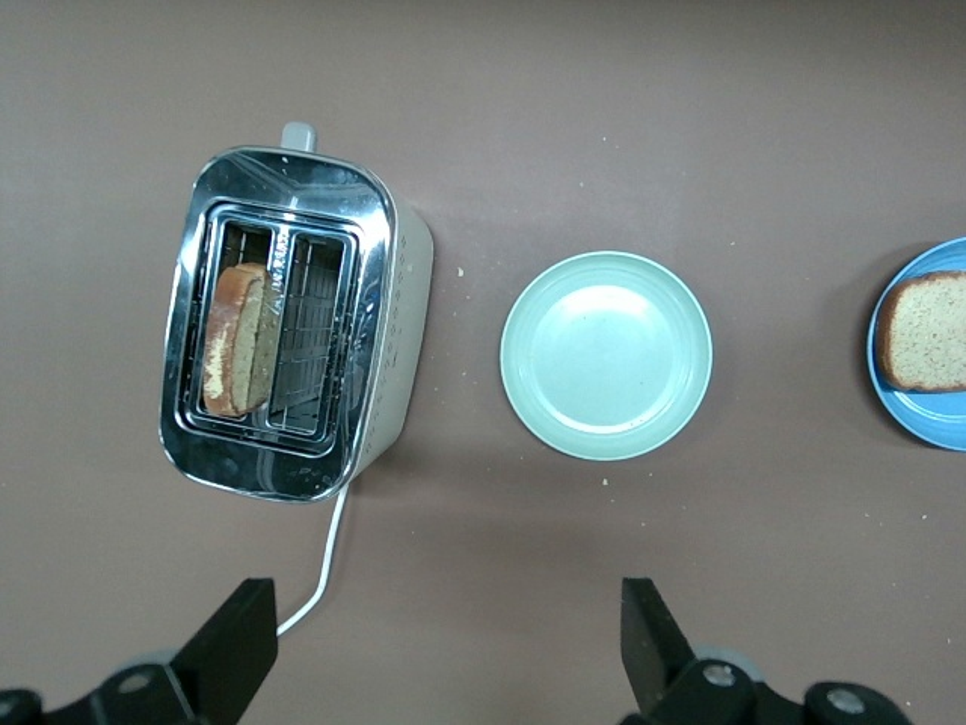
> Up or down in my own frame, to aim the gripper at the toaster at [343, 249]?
Up
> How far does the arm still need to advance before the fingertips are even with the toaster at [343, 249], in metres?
0.275 metres
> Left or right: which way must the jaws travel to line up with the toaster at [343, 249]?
Left
